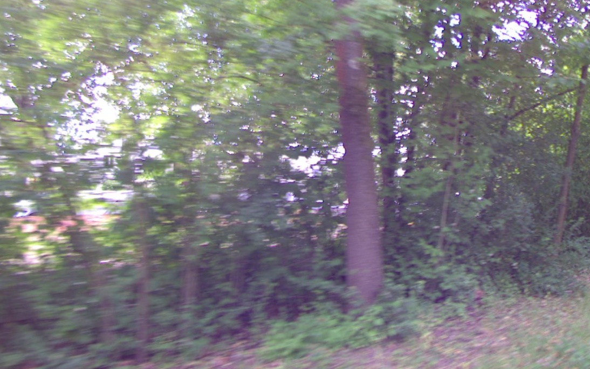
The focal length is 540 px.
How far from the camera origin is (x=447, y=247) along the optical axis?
20.6 ft

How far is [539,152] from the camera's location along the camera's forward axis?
876cm

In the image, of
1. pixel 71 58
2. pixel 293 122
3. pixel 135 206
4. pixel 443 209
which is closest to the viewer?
pixel 135 206

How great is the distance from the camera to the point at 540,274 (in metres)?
7.04

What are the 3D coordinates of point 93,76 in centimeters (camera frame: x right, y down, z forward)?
(-191, -98, 512)

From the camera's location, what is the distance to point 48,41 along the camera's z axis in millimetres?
5247

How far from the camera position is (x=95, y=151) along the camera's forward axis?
15.6 ft

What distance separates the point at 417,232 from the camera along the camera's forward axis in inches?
249

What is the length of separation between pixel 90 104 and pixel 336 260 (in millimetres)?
2645

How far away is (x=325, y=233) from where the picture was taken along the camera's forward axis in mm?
5602

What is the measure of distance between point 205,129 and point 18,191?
1.48 m

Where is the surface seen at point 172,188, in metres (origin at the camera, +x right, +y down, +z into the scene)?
(-1.04, 0.03, 4.54)

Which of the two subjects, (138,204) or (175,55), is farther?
(175,55)

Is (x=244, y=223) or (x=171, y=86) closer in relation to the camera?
(x=244, y=223)

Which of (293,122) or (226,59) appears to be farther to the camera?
(293,122)

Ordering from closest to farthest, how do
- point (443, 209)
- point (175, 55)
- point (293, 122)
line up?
point (175, 55)
point (443, 209)
point (293, 122)

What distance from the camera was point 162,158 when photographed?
17.6 feet

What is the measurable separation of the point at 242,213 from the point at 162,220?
3.45 ft

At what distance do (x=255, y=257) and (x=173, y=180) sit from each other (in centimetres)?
121

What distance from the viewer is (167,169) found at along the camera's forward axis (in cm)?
524

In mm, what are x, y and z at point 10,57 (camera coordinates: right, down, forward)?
(-1920, -823, 3658)

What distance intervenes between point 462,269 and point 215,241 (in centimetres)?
325

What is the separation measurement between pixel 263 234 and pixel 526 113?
21.1 feet
